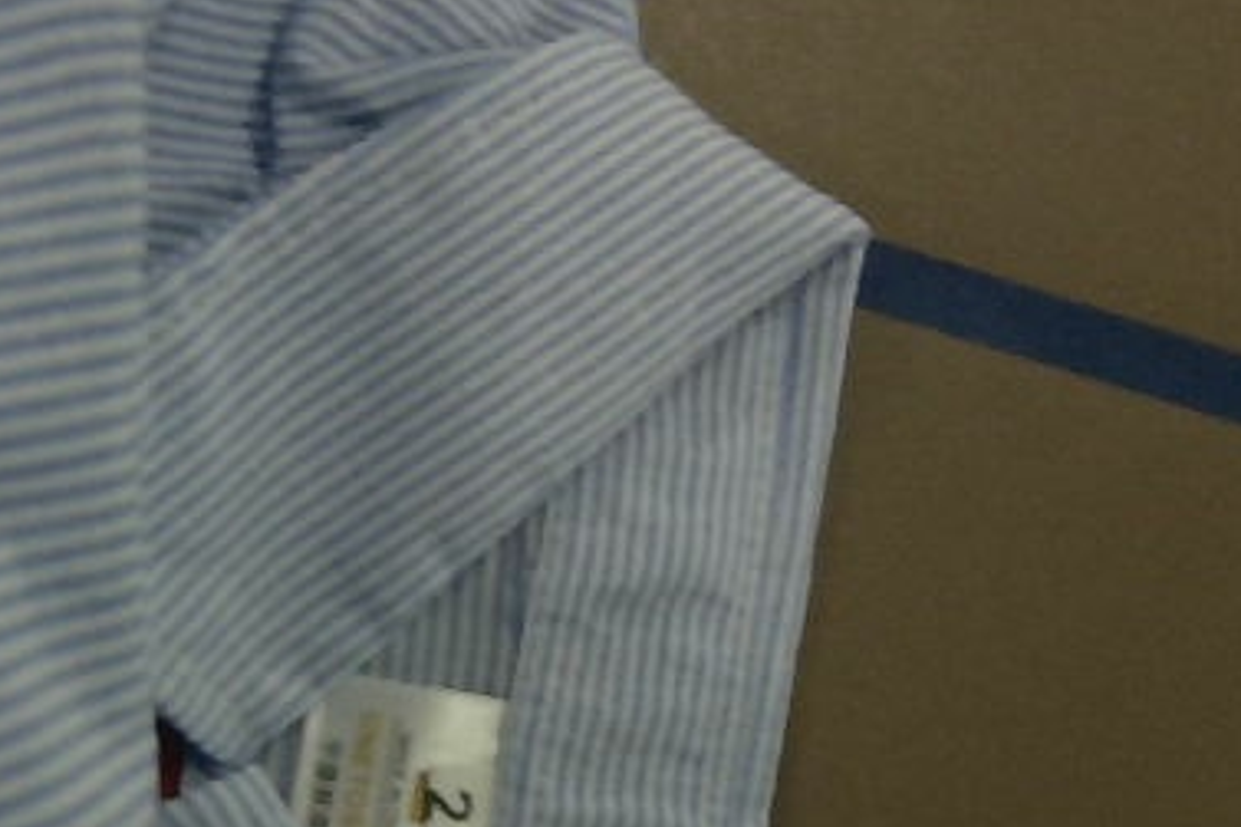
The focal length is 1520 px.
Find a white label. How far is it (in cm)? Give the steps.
Position in the image: (396, 762)
Edges: (299, 778), (487, 807)
Size in pixels = √((487 − 299)² + (807 − 778)²) = 190 px
Real size ≈ 2.3 cm
Depth = focal length × real size ÷ size in pixels = 1520 × 2.3 ÷ 190 = 18.4 cm
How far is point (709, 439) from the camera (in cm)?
19.0
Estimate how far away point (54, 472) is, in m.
0.150
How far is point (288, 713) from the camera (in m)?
0.171
